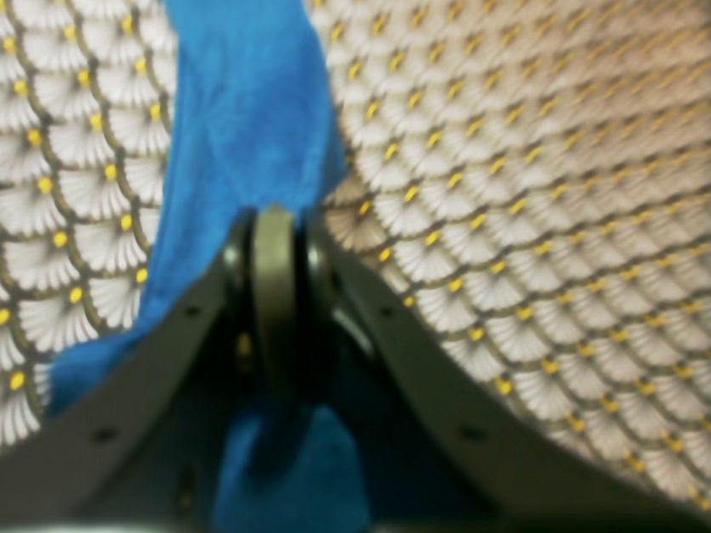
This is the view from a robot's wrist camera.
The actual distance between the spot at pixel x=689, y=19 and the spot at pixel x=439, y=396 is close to 16.0 inches.
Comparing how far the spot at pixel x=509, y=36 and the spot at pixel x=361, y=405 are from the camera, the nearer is the spot at pixel x=361, y=405.
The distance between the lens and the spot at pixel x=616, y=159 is 11.3 inches.
